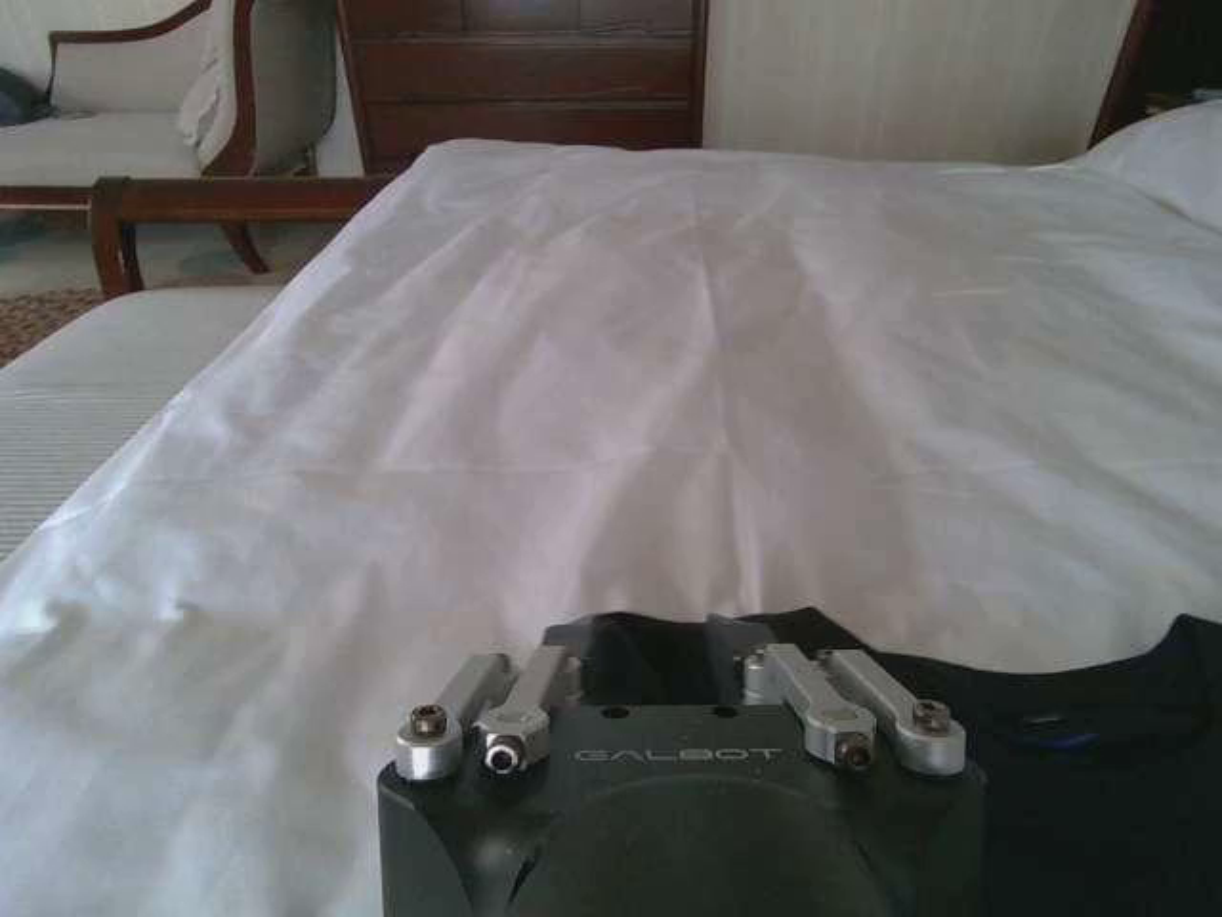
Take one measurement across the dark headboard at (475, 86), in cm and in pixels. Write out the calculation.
Real size ≈ 110.4 cm
Edge pixels: (350, 86), (703, 86)
Apparent size = 703 − 350 = 353 px
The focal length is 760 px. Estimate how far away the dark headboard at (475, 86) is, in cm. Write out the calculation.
Distance = focal length × real size ÷ apparent size = 760 × 110.4 ÷ 353 = 237.7 cm
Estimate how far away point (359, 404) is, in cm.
51.2
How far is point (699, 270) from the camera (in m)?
0.667
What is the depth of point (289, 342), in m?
0.601
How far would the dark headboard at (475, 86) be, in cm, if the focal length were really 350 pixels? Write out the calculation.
Distance = focal length × real size ÷ apparent size = 350 × 110.4 ÷ 353 = 109.5 cm
